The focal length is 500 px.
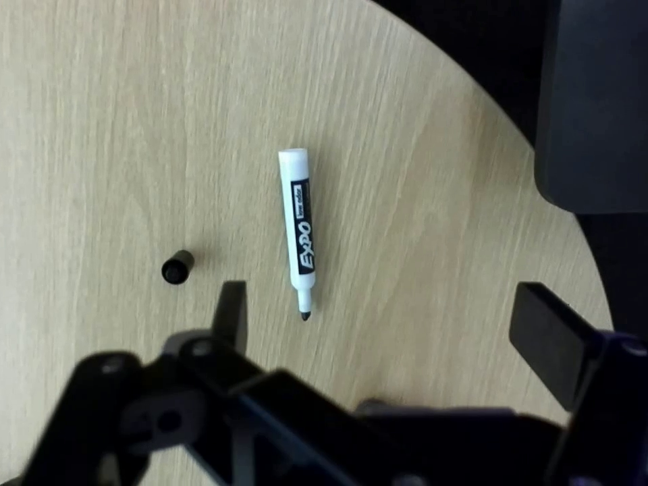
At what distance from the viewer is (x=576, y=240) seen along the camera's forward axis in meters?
0.35

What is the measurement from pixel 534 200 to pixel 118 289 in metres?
0.29

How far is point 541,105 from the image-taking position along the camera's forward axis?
25.4cm

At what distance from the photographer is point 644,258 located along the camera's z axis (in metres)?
0.35

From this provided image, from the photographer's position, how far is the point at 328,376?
379 millimetres

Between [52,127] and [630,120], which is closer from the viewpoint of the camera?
[630,120]

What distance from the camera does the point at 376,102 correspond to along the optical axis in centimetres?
31.6

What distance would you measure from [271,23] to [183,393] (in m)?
0.26

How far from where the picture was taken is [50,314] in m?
0.35

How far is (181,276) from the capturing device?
32.4cm

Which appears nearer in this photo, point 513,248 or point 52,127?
point 52,127

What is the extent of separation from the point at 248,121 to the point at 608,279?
0.27 metres

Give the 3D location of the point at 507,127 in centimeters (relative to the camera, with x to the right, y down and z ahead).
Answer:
(11.5, -7.3, 32.4)

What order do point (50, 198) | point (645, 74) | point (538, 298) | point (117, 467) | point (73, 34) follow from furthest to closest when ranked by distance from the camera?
point (50, 198)
point (73, 34)
point (645, 74)
point (538, 298)
point (117, 467)

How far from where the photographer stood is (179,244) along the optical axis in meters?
0.34

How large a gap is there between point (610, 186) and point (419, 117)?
115mm

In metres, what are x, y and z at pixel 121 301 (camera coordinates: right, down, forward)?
(-0.149, 0.043, 0.354)

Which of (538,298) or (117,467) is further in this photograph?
(538,298)

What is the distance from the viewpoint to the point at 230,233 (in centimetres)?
34.0

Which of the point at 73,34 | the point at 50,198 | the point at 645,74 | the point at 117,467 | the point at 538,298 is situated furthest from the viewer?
the point at 50,198

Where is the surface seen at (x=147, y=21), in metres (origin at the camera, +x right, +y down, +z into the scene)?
(-0.109, -0.137, 0.299)

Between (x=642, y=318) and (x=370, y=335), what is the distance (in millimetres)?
192

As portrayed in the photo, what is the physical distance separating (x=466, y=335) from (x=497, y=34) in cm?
20.2
